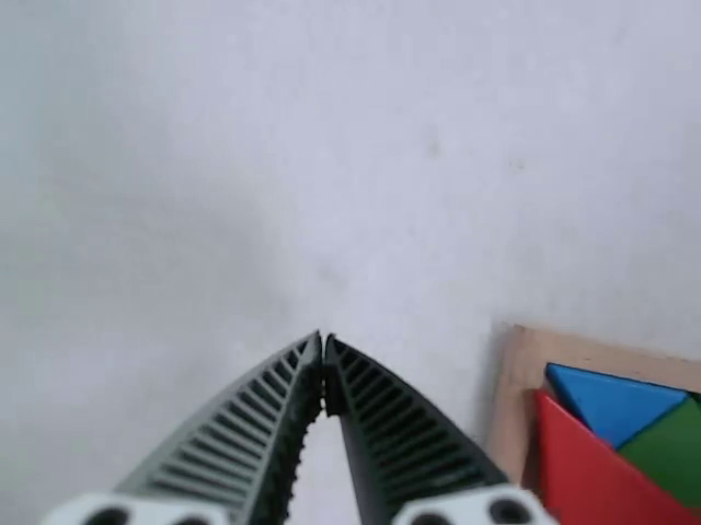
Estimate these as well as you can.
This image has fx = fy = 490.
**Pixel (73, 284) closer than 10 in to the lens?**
yes

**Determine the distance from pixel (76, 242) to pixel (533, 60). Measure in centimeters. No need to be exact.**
They're about 16 cm apart.

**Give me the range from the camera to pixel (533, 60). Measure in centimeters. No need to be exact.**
Its depth is about 16 cm.

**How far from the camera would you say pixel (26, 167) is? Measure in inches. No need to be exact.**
6 in.

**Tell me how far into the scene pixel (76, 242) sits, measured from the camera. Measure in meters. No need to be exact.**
I'd estimate 0.15 m.

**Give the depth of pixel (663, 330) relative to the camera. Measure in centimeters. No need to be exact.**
I'd say 16 cm.

